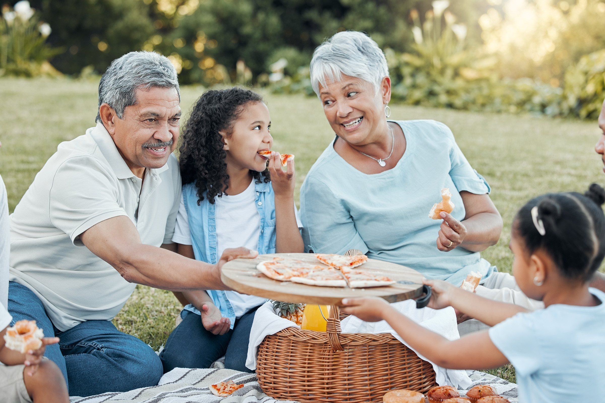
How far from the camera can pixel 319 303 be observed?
2.17 meters

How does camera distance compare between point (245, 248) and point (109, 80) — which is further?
point (109, 80)

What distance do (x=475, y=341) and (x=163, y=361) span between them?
6.65 ft

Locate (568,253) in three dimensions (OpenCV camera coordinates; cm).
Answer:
(93, 18, 193)

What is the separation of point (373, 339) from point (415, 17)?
1266 cm

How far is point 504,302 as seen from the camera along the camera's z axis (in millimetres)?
2484

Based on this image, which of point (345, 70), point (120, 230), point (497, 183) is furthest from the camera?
point (497, 183)

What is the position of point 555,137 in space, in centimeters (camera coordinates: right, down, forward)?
(412, -104, 905)

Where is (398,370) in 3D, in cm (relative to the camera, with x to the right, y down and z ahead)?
(48, 84, 274)

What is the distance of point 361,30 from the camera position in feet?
53.7

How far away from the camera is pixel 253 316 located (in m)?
3.45

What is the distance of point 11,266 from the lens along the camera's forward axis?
3080 mm

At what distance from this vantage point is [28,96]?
10891 mm

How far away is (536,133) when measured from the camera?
934cm

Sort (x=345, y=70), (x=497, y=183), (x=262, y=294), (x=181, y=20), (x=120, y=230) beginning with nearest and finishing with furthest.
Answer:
(x=262, y=294) < (x=120, y=230) < (x=345, y=70) < (x=497, y=183) < (x=181, y=20)

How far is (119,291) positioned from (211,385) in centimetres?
80

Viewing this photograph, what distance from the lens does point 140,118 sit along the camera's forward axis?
306 cm

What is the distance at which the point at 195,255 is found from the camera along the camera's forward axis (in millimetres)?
3531

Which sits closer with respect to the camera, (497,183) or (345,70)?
(345,70)

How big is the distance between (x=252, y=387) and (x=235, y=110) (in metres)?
1.67

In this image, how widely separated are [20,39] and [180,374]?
1296 cm

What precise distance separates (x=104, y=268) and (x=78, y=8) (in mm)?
20311
